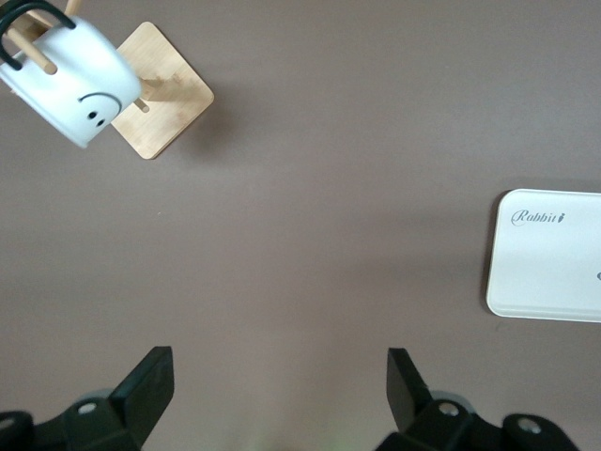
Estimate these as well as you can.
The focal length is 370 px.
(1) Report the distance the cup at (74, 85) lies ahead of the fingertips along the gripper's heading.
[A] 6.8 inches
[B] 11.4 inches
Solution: [A]
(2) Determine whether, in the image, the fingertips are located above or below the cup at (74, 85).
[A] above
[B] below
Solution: [B]
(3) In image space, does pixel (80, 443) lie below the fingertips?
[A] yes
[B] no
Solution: [A]
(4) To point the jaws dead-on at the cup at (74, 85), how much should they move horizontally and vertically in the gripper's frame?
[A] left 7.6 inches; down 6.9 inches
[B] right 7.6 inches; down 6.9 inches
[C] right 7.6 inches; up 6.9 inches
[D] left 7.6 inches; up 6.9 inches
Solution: [D]
